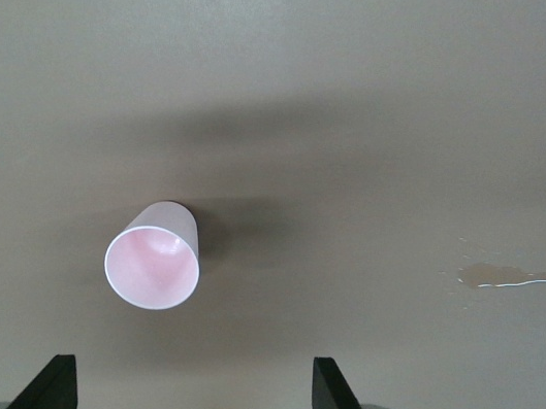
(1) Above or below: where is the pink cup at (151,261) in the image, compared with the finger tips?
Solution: above
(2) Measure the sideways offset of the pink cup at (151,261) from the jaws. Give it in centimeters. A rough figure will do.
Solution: 6 to the left
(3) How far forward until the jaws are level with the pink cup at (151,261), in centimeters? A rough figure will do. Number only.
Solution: 22
